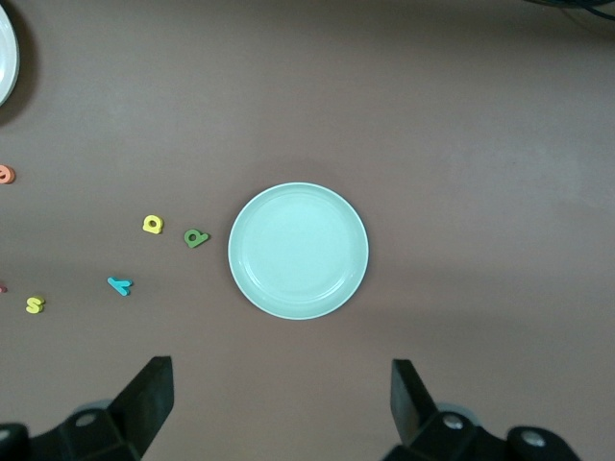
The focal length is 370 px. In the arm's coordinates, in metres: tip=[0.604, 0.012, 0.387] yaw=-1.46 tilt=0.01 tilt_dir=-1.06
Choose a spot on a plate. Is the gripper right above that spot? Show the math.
Plate: at (298, 242)
Spot straight below the gripper: (297, 243)
Offset right in the image ≈ 0.001 m
Offset up in the image ≈ 0.001 m
Image right, in the arm's axes = (cos(yaw), sin(yaw)) = (cos(-1.46), sin(-1.46)) = (0.111, -0.994)
Image up, in the arm's axes = (-sin(yaw), cos(yaw)) = (0.994, 0.111)
Move = offset right · image right + offset up · image up = 0.001 · (0.111, -0.994) + 0.001 · (0.994, 0.111) = (0.001, -0.001) m
Target = tip + move = (0.604, 0.012) + (0.001, -0.001) = (0.605, 0.011) m
Length of the move = √(0.001² + (-0.001)²) = 0.001 m
Lined up (within 0.02 m)? 0.001 < 0.02, so yes
